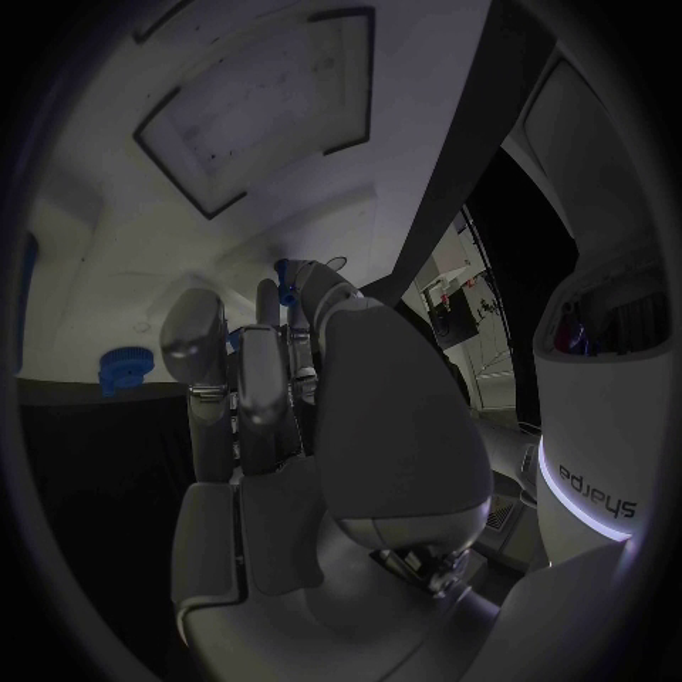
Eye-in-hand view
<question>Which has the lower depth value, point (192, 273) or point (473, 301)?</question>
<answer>point (192, 273)</answer>
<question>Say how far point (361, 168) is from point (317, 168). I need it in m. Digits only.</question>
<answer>0.026</answer>
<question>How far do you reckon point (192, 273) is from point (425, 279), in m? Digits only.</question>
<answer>1.528</answer>
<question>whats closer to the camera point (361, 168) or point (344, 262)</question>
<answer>point (361, 168)</answer>
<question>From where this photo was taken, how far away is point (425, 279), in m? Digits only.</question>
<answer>1.364</answer>
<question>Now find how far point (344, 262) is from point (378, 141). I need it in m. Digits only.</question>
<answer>0.096</answer>
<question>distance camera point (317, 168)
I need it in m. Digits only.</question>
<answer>0.079</answer>
